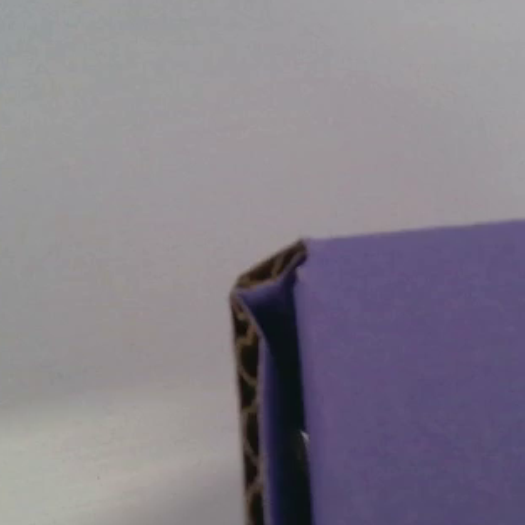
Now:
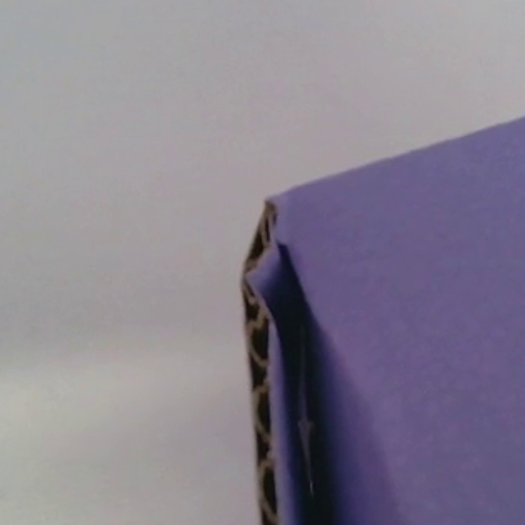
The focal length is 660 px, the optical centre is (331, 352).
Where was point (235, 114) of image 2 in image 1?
[301, 47]
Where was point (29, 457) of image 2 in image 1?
[72, 489]
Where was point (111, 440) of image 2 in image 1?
[170, 463]
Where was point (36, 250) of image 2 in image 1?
[66, 227]
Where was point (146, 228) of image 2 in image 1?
[200, 195]
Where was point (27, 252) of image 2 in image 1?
[55, 229]
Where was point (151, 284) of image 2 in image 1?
[210, 265]
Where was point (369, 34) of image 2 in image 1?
out of view
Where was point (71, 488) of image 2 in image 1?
out of view
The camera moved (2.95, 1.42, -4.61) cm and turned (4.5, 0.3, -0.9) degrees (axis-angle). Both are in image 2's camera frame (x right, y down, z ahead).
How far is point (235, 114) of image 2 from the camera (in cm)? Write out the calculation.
Same point in image 1: (301, 47)
Lens distortion: small
Corrected for the turn = (301, 47) rotated by (-4.5, -0.3, 0.9) degrees = (303, 107)
Disparity in x = 303 - 235 = 68 px
Pixels from centre = 303 - 331 = -28 px
Depth = (focal length * move right - pixels from centre * move ahead) / disparity = (660 * 2.95 - (-28) * (-4.61)) / 68 = (1947 - 129.08) / 68 = 1817.92 / 68 = 26.7 cm
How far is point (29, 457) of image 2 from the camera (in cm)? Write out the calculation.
Same point in image 1: (72, 489)
Lens distortion: small
Corrected for the turn = (72, 489) rotated by (-4.5, -0.3, 0.9) degrees = (60, 540)
Disparity in y = 540 - 457 = 83 px
Pixels from centre = 540 - 352 = 188 px
Depth = (focal length * move down - pixels from centre * move ahead) / disparity = (660 * 1.42 - 188 * (-4.61)) / 83 = (937.2 - (-866.68)) / 83 = 1803.88 / 83 = 21.7 cm
